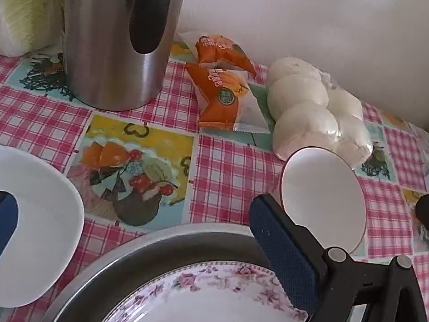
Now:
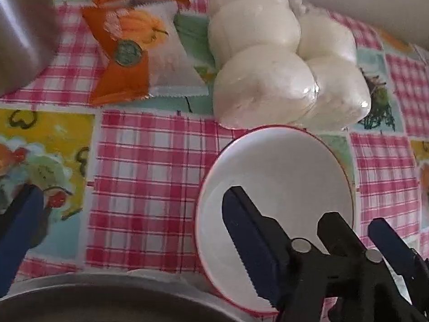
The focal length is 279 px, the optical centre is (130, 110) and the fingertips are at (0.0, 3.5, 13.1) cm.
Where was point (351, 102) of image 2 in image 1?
[360, 143]
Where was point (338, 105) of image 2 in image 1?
[352, 144]
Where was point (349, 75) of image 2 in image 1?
[360, 126]
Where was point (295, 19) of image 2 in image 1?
[326, 91]
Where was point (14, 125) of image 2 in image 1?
[129, 133]
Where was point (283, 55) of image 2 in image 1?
[320, 108]
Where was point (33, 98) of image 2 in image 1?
[144, 118]
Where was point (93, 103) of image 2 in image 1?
[192, 128]
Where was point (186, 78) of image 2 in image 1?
[257, 120]
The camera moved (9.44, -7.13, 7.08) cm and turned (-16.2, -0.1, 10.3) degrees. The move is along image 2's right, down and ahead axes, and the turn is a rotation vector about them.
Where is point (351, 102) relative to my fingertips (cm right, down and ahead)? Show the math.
Match in image 1: (360, 143)
Lens distortion: significant, but it mostly cancels in the depth
Corrected for the turn = (360, 143) rotated by (16.2, 0.1, -10.3) degrees = (362, 21)
Shift in y = 21 - 102 = -81 px
Pixels from centre = 21 - 110 = -89 px
Depth = (focal length · move down - pixels from centre · move ahead) / shift = (279 · (-7.13) - (-89) · 7.08) / (-81) = (-1989.27 - (-630.12)) / (-81) = -1359.15 / (-81) = 16.8 cm
Right of the camera ≈ 17.3 cm
Down from the camera ≈ -0.7 cm
Offset = (right, down, depth) - fingertips = (17.3, -0.7, 16.8) - (0.0, 3.5, 13.1) = (17.3, -4.2, 3.7) cm
Is that point where the fingertips would close? no
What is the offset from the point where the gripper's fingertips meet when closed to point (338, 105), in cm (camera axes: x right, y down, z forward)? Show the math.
Match in image 1: (352, 144)
Lens distortion: significant, but it mostly cancels in the depth
Corrected for the turn = (352, 144) rotated by (16.2, 0.1, -10.3) degrees = (354, 23)
Shift in y = 23 - 105 = -82 px
Pixels from centre = 23 - 110 = -87 px
Depth = (focal length · move down - pixels from centre · move ahead) / shift = (279 · (-7.13) - (-87) · 7.08) / (-82) = (-1989.27 - (-615.96)) / (-82) = -1373.31 / (-82) = 16.7 cm
Right of the camera ≈ 15.7 cm
Down from the camera ≈ -0.4 cm
Offset = (right, down, depth) - fingertips = (15.7, -0.4, 16.7) - (0.0, 3.5, 13.1) = (15.7, -3.9, 3.6) cm
Is that point where the fingertips would close? no
